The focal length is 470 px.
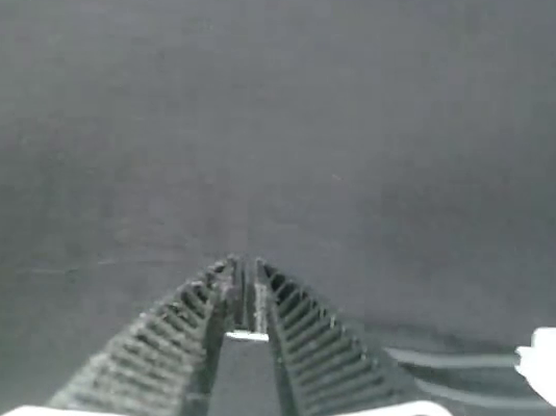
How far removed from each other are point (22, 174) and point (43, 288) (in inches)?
1.96

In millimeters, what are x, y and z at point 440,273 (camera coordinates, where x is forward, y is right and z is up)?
(204, 70, -28)

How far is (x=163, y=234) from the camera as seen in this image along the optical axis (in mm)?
203

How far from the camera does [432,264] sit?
0.670ft

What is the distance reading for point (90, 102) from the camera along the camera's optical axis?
0.649 feet

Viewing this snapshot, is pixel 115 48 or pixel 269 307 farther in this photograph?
pixel 115 48

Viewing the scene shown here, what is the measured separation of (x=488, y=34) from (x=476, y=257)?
0.304 feet

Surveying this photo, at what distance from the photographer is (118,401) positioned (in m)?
0.082

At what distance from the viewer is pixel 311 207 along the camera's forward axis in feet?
0.663

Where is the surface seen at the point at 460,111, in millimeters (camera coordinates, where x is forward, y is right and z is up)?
(199, 76, 40)

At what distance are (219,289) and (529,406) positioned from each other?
0.560 ft

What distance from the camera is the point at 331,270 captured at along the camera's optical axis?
0.204 meters

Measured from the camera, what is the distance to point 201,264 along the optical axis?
0.204 metres

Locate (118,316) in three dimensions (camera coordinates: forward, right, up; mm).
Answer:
(205, -69, -47)

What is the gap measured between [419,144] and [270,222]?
2.79 inches

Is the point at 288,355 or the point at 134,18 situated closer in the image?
the point at 288,355

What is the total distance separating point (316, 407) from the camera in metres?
0.083

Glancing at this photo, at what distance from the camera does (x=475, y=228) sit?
20.3 cm

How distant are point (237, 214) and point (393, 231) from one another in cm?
6.7

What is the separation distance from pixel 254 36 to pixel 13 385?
0.183 metres

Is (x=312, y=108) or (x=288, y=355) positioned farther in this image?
(x=312, y=108)
